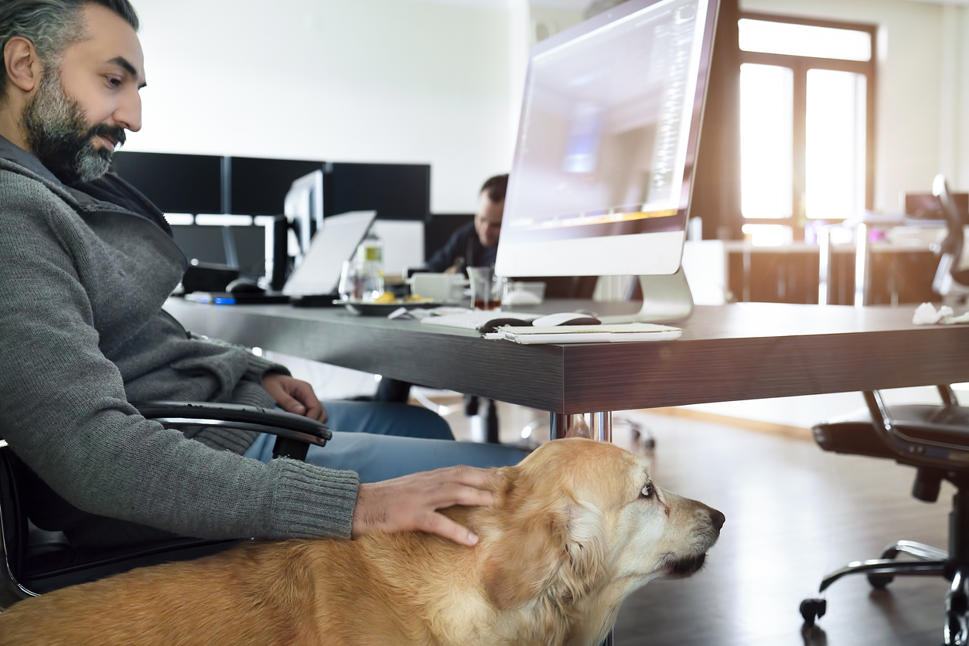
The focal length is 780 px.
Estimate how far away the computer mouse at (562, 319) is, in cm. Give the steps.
Endpoints: (532, 322), (598, 319)
Physical size ≈ 8.5 cm
Apparent size = sqrt((598 - 532)^2 + (322 - 319)^2) = 66 px
Depth = focal length * physical size / apparent size = 780 * 8.5 / 66 = 100.5 cm
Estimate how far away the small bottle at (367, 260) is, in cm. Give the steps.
Endpoints: (372, 228), (373, 300)
Physical size ≈ 21.0 cm
Apparent size = sqrt((373 - 372)^2 + (300 - 228)^2) = 72 px
Depth = focal length * physical size / apparent size = 780 * 21.0 / 72 = 227.5 cm
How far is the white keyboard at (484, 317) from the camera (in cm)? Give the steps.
Endpoints: (420, 319), (532, 319)
Physical size ≈ 18.4 cm
Apparent size = 532 - 420 = 112 px
Depth = focal length * physical size / apparent size = 780 * 18.4 / 112 = 128.1 cm
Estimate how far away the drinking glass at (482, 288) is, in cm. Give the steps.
Endpoints: (484, 267), (484, 309)
Physical size ≈ 10.2 cm
Apparent size = 309 - 267 = 42 px
Depth = focal length * physical size / apparent size = 780 * 10.2 / 42 = 189.4 cm
